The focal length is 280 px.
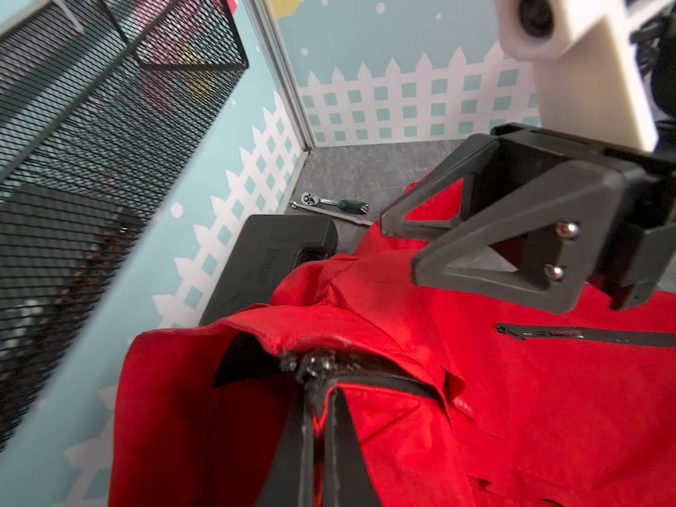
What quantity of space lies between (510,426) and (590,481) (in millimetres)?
69

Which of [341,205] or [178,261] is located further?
[341,205]

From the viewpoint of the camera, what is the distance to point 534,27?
0.392 ft

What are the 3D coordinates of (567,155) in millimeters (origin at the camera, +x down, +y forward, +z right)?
(-40, 131, 99)

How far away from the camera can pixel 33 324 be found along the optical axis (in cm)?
14.1

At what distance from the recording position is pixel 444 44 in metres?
0.531

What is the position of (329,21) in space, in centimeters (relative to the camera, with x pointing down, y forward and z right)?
(-42.2, 54.0, -1.9)

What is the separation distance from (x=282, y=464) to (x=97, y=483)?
0.455 m

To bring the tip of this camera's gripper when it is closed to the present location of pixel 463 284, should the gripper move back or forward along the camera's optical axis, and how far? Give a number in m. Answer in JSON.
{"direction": "forward", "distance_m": 0.045}

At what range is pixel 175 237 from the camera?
1.397 feet

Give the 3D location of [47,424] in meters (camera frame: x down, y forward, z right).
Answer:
(0.174, 0.289, -0.316)

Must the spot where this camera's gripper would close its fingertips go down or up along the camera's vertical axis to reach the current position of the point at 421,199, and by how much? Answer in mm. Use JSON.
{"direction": "up", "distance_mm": 77}

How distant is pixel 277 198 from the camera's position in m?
0.685

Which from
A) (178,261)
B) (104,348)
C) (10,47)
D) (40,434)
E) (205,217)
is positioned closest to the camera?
(10,47)

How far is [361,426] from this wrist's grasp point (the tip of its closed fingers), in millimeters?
41

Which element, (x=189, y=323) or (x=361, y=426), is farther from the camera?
(x=189, y=323)

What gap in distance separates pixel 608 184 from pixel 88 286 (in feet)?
0.870

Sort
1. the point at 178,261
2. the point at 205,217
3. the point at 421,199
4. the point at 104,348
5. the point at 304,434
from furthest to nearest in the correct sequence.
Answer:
the point at 205,217 → the point at 178,261 → the point at 104,348 → the point at 421,199 → the point at 304,434

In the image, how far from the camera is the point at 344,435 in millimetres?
75

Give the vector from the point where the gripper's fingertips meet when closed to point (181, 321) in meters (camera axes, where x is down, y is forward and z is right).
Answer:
(0.055, 0.351, -0.249)

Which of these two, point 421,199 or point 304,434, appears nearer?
point 304,434

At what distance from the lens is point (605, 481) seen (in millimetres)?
293

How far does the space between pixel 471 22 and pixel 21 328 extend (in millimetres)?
673

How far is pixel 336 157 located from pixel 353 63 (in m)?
0.191

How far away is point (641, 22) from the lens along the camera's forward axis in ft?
0.359

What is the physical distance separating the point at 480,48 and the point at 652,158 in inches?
20.88

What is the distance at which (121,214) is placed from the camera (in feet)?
0.602
